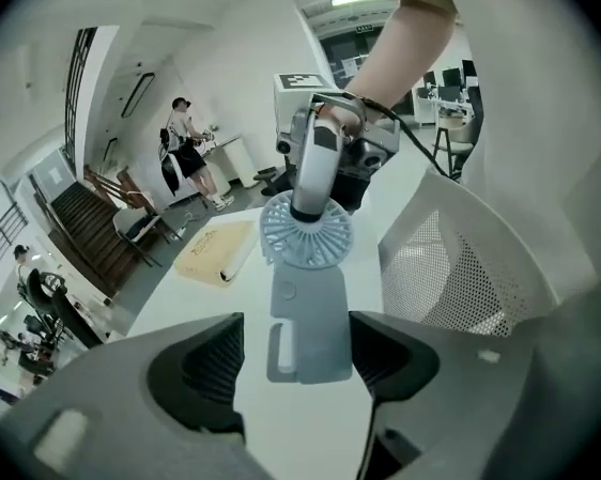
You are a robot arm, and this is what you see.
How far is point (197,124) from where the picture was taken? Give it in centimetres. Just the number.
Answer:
205.7
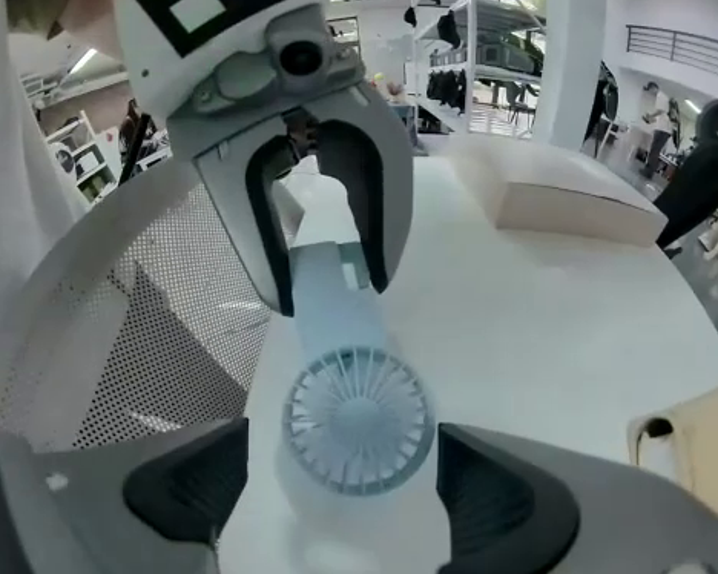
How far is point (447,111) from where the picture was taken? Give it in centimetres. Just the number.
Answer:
153.3
